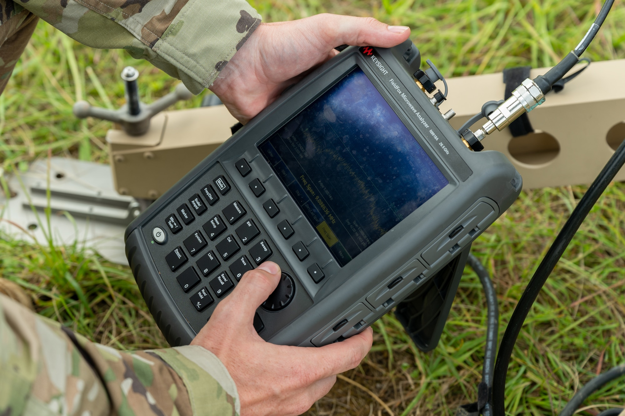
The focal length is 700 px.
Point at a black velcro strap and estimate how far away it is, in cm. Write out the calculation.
Location: (510, 87)
Opposite edges: (514, 67), (521, 135)
Apparent size = sqrt((521 - 514)^2 + (135 - 67)^2) = 68 px
Physical size: about 7.1 cm
Distance from the camera = focal length * physical size / apparent size = 700 * 7.1 / 68 = 73.1 cm
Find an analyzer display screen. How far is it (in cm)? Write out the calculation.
Location: (352, 165)
Opposite edges: (315, 100), (386, 231)
Apparent size = sqrt((386 - 315)^2 + (231 - 100)^2) = 149 px
Physical size: about 13.1 cm
Distance from the camera = focal length * physical size / apparent size = 700 * 13.1 / 149 = 61.5 cm
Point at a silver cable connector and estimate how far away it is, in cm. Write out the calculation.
Location: (515, 106)
Opposite edges: (484, 131), (538, 87)
Apparent size = sqrt((538 - 484)^2 + (131 - 87)^2) = 70 px
Physical size: about 5.9 cm
Distance from the camera = focal length * physical size / apparent size = 700 * 5.9 / 70 = 59.0 cm
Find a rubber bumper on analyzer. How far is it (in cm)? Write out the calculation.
Location: (155, 292)
Opposite edges: (128, 236), (183, 345)
Apparent size = sqrt((183 - 128)^2 + (345 - 236)^2) = 122 px
Physical size: about 11.0 cm
Distance from the camera = focal length * physical size / apparent size = 700 * 11.0 / 122 = 63.1 cm
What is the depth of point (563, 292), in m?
0.826
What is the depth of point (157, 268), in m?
0.641
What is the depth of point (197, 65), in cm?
65.9
